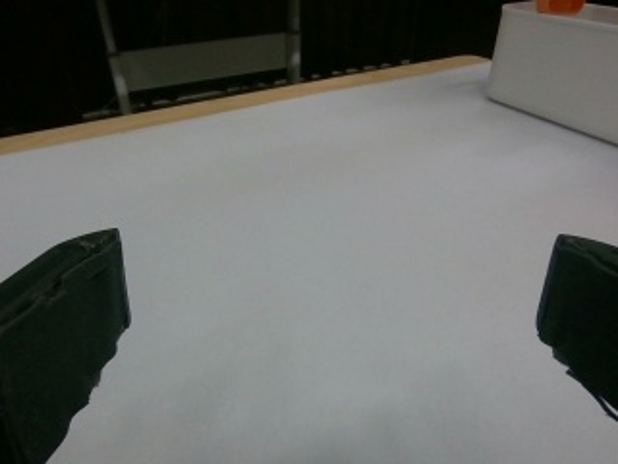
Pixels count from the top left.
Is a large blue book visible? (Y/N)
N
